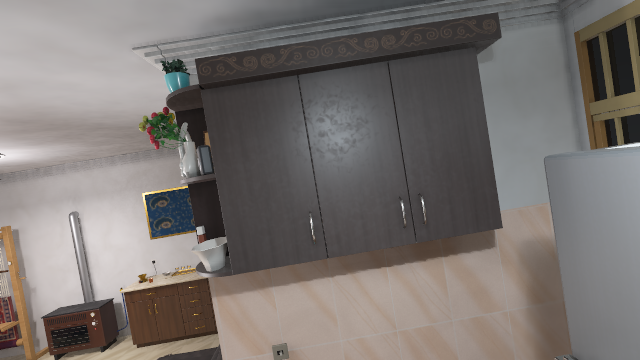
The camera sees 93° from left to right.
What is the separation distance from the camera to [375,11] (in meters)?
1.452

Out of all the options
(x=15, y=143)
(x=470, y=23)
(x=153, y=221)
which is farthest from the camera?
(x=153, y=221)

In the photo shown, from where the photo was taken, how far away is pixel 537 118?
1.610 m

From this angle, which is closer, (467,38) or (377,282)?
(467,38)

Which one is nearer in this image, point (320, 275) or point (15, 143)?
point (320, 275)

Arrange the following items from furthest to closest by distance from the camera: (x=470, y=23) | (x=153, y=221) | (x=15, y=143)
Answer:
(x=153, y=221)
(x=15, y=143)
(x=470, y=23)

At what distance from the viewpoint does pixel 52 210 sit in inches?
175.85

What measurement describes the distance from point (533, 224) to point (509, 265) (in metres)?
0.251

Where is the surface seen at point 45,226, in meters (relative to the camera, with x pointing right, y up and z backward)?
(-4.010, -0.679, -4.468)

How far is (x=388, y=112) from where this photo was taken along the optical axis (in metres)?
1.263

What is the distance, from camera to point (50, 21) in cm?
113.3

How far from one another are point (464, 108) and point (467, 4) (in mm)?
620

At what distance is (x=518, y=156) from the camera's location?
1611mm

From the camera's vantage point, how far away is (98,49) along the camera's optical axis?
4.555 ft

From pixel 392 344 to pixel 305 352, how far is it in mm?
458

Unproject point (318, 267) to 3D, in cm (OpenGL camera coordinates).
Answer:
(-0.8, -45.4, -158.7)

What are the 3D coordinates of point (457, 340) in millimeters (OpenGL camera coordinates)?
(728, -849, -1619)

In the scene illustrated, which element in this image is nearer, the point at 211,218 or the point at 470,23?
the point at 470,23

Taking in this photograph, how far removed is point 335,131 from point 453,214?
0.603 meters

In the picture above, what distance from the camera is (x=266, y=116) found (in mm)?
1247

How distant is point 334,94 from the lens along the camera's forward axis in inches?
49.38

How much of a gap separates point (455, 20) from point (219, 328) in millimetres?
1790

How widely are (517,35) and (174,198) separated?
4428 millimetres
